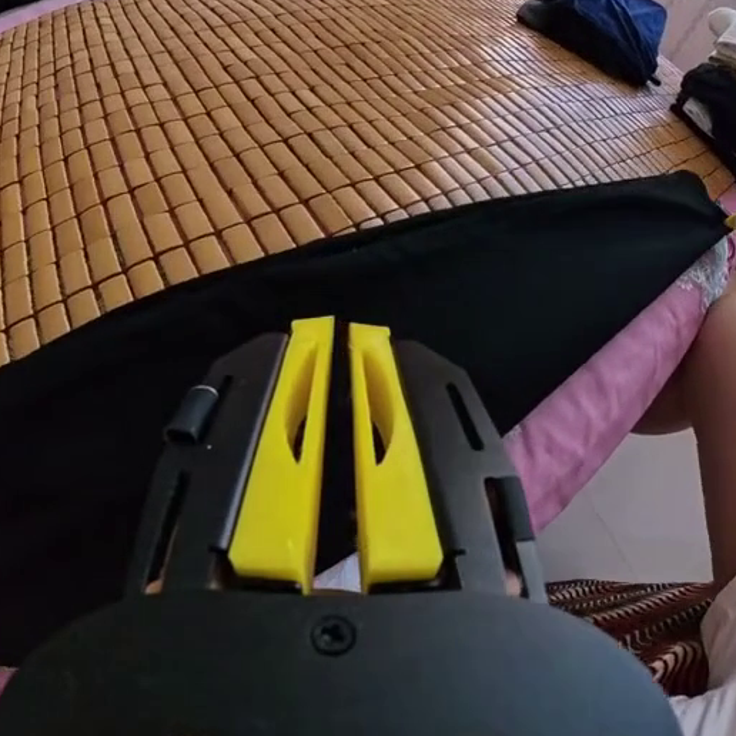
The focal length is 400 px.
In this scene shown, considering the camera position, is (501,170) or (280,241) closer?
(280,241)

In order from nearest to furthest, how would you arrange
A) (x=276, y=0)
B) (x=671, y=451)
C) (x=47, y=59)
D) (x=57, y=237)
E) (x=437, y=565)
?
1. (x=437, y=565)
2. (x=57, y=237)
3. (x=47, y=59)
4. (x=276, y=0)
5. (x=671, y=451)

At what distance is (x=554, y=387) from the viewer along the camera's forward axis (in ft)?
1.00

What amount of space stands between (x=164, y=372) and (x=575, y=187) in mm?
452

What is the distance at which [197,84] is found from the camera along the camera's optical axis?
0.36 metres

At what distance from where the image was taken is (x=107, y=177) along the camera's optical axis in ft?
0.96

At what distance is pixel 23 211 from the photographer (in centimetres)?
26.7

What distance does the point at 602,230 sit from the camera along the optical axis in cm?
37.5

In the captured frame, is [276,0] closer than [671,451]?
Yes

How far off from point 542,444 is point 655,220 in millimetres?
348

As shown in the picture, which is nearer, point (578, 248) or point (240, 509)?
point (240, 509)

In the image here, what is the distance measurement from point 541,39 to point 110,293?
0.90 meters

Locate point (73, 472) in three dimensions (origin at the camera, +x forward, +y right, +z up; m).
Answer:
(0.200, -0.176, -0.068)

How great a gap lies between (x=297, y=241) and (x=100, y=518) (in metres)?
0.24

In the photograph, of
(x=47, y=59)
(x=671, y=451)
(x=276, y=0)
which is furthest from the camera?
(x=671, y=451)

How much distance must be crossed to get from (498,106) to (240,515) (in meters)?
0.57

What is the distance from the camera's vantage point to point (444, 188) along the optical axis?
1.179 feet

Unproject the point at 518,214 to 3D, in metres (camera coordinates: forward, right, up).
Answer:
(0.354, 0.147, 0.145)

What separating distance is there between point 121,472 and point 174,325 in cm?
9.9

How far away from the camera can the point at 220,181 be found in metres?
0.32

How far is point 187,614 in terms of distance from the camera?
50 millimetres

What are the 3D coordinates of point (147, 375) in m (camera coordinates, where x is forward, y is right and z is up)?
(0.231, -0.139, -0.008)

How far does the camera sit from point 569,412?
30.4 centimetres
